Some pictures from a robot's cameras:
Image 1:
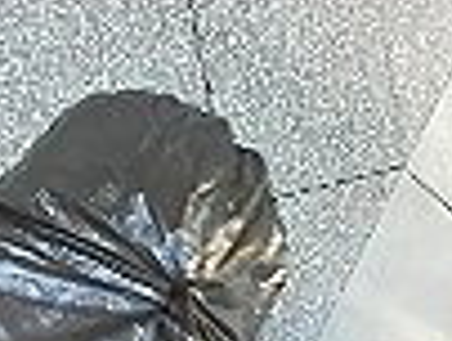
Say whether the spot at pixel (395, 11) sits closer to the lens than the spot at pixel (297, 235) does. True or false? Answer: False
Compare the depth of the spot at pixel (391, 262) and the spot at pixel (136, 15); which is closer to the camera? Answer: The spot at pixel (136, 15)
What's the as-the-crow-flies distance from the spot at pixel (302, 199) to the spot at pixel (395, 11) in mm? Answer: About 687 millimetres
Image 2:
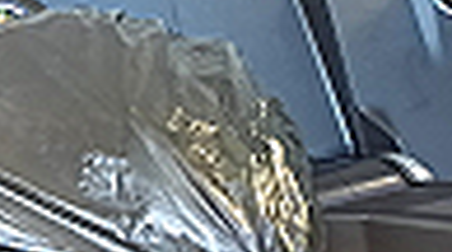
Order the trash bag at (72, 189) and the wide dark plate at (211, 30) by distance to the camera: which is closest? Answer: The trash bag
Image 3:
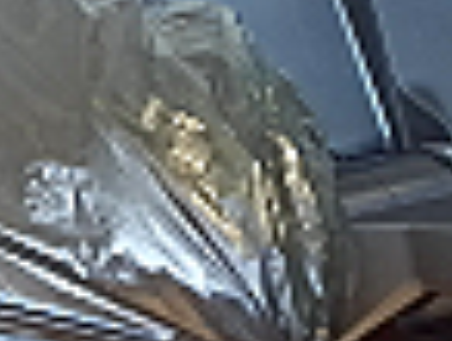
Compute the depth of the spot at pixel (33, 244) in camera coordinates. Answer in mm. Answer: About 132 millimetres
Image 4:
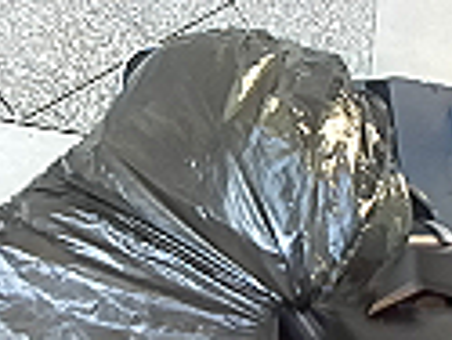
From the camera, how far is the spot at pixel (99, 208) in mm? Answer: About 147 millimetres
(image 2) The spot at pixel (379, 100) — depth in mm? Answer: About 525 millimetres
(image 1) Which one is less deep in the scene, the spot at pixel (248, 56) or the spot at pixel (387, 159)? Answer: The spot at pixel (248, 56)
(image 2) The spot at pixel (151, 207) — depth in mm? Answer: About 136 millimetres
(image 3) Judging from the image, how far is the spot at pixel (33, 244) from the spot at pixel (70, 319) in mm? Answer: About 20 millimetres
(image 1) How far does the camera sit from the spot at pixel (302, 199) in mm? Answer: About 1082 millimetres
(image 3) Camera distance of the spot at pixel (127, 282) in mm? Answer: About 130 millimetres
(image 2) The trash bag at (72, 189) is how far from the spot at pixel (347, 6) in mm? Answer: About 485 millimetres
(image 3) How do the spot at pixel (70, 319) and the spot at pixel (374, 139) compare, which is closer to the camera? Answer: The spot at pixel (70, 319)
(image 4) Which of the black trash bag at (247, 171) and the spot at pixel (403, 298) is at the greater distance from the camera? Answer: The spot at pixel (403, 298)
